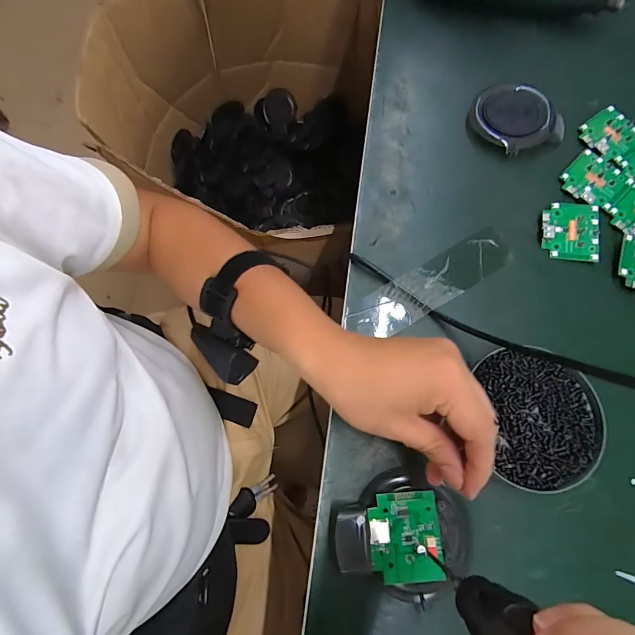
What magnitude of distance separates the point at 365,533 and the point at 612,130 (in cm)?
47.8

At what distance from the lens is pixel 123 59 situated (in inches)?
24.91

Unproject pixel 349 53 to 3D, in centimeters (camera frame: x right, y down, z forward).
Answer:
(6.8, -56.7, 76.9)

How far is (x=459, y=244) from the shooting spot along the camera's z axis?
355 millimetres

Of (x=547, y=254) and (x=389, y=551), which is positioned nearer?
(x=389, y=551)

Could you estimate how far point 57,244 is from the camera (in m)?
0.25

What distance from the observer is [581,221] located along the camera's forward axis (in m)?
0.35

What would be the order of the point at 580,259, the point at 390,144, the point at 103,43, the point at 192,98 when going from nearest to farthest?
the point at 580,259 < the point at 390,144 < the point at 103,43 < the point at 192,98

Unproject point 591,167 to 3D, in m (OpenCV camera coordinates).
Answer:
(0.285, -0.156, 0.373)

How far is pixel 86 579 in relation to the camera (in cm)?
23.6

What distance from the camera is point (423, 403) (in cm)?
21.4

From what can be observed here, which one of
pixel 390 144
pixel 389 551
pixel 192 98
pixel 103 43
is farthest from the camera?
pixel 192 98

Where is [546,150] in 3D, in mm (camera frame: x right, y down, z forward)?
(246, -179, 385)

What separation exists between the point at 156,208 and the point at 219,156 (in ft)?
2.18

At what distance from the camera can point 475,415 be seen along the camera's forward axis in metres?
0.21

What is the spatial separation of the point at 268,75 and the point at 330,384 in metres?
0.89

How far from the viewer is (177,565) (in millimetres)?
314

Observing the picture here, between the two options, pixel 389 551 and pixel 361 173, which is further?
pixel 361 173

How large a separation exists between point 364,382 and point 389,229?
190mm

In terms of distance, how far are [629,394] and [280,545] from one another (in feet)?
1.38

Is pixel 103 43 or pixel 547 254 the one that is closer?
pixel 547 254

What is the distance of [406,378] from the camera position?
8.56 inches

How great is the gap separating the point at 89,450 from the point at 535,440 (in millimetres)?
331
